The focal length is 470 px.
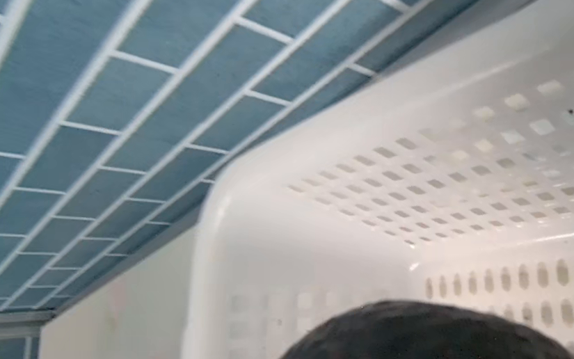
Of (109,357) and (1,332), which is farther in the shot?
(1,332)

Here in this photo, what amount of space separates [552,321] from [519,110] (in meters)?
0.107

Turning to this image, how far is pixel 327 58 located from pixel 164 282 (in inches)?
12.19

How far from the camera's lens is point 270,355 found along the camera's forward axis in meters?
0.221

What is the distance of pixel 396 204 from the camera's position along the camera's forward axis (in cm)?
19.6

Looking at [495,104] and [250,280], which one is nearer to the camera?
[495,104]

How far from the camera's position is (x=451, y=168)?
0.158m

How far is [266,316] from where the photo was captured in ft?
0.731

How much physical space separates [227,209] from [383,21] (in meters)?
0.150

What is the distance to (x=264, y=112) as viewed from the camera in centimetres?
38.6

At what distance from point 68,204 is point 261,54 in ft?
0.935

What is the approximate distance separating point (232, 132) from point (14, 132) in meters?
0.137

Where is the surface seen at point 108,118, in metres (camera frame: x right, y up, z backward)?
(-0.115, 0.040, -0.381)

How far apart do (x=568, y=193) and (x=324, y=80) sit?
0.221 metres

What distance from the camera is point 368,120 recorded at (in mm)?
148

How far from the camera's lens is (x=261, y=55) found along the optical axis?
319 millimetres

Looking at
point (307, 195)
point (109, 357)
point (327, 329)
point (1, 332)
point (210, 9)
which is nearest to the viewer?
point (327, 329)

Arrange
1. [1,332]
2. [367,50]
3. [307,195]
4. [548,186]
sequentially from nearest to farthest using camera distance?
[548,186]
[307,195]
[367,50]
[1,332]

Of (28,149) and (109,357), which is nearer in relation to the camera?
(28,149)

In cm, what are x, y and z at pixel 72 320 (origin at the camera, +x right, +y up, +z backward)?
(-26.8, -17.6, -76.1)

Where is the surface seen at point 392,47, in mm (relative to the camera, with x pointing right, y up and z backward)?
(71, 83, -311)

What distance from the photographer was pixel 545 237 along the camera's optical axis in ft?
0.601

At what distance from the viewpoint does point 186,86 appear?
35.0cm
